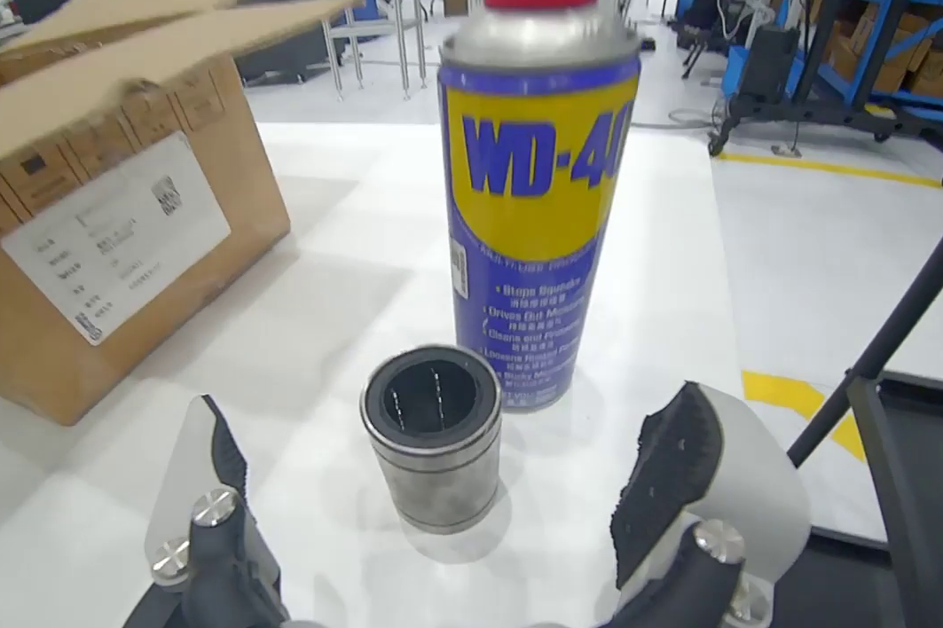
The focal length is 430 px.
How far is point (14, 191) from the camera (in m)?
0.20
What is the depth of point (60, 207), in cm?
21.6
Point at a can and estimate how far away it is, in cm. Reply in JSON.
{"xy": [538, 91], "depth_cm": 11.7}
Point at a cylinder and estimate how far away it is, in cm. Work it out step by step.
Pixel: (431, 404)
Opposite edges: (431, 346), (431, 530)
Apparent span = 530 - 346 = 184 px
Physical span: about 8.0 cm
Distance from the camera = focal length * physical span / apparent span = 430 * 8.0 / 184 = 18.7 cm
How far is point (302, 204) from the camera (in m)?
0.42
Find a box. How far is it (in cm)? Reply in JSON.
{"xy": [68, 212], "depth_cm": 22.1}
